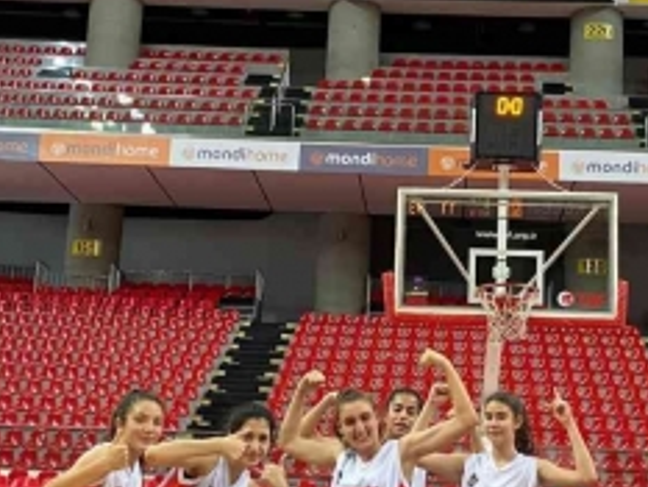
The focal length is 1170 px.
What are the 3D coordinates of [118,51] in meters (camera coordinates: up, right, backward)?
(3.53, -3.77, -21.91)

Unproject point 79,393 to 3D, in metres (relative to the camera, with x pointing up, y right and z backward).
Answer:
(-2.16, -3.50, -16.98)

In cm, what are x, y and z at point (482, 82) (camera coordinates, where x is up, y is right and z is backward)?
(307, 303, -2217)

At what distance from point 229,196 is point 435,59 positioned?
207 inches

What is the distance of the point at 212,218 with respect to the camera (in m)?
24.3

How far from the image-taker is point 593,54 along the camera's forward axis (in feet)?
68.9

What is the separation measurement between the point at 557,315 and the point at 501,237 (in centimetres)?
107

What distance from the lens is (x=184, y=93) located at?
69.3 ft

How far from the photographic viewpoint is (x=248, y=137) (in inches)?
739

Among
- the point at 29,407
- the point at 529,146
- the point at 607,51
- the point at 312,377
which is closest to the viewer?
the point at 312,377

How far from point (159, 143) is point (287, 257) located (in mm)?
5818

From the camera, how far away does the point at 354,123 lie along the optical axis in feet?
63.5

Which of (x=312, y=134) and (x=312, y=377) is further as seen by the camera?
(x=312, y=134)

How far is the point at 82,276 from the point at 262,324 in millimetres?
4009

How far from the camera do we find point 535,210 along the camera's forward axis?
12.5 m

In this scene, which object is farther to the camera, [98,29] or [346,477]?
[98,29]

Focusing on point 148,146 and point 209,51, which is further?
point 209,51

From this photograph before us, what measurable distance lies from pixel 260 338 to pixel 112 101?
4781 millimetres

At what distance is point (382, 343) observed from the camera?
18604 mm

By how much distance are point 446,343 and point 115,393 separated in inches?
202

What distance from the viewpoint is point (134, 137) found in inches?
739

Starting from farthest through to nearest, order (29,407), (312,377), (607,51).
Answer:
(607,51)
(29,407)
(312,377)

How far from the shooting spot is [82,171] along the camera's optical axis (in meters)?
19.6
